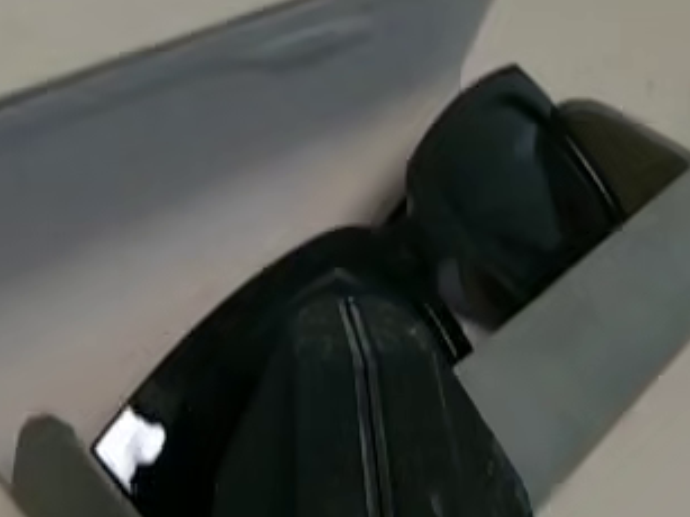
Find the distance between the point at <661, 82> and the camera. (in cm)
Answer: 27.2
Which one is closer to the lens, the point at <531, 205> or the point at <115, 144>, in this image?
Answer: point at <115, 144>
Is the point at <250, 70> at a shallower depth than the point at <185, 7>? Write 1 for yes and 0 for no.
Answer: 1
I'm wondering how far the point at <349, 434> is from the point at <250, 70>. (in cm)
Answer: 7.8
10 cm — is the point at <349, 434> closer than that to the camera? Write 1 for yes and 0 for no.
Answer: 1
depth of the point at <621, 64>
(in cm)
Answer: 27.5
